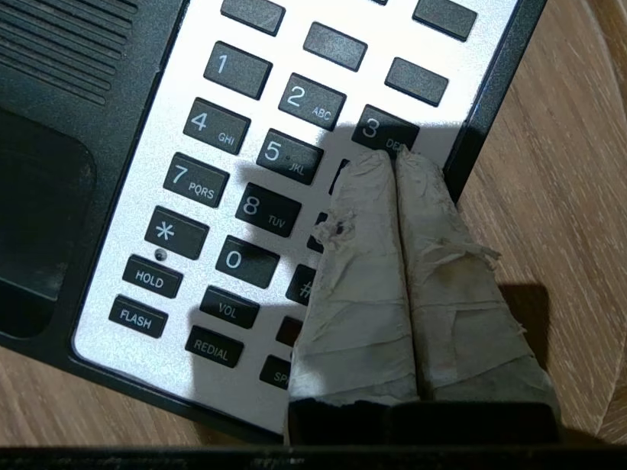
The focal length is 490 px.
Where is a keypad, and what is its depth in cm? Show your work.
Location: (267, 209)
Edge pixels: (241, 199), (295, 221)
Apparent size = sqrt((295 - 241)^2 + (221 - 199)^2) = 58 px
Physical size ≈ 1.5 cm
Distance = focal length * physical size / apparent size = 490 * 1.5 / 58 = 12.7 cm
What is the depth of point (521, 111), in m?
0.169
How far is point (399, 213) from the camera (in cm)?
9.9
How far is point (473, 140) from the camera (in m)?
0.125
